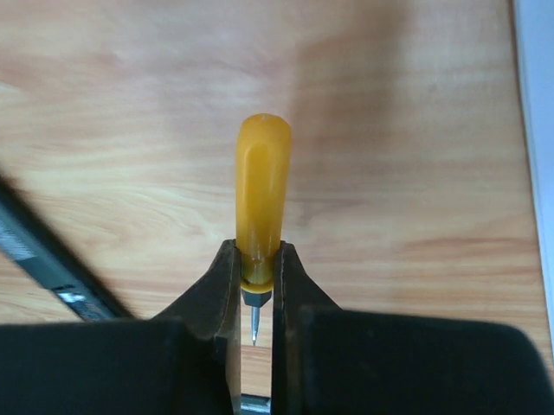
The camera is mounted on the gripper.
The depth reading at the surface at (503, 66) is 11.9cm.
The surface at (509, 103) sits 12.6cm from the camera.
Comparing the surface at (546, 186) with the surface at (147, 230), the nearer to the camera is the surface at (546, 186).
